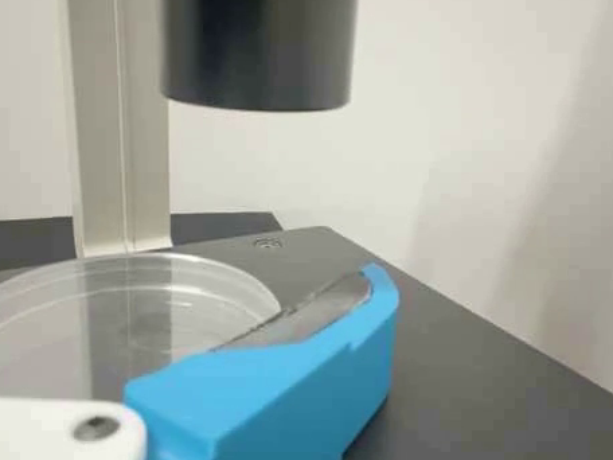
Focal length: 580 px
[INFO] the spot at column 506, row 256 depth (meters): 0.308
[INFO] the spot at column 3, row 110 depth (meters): 0.685
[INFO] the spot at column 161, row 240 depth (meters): 0.264
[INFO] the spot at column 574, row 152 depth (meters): 0.261
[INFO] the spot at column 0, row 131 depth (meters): 0.696
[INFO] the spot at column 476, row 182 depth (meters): 0.322
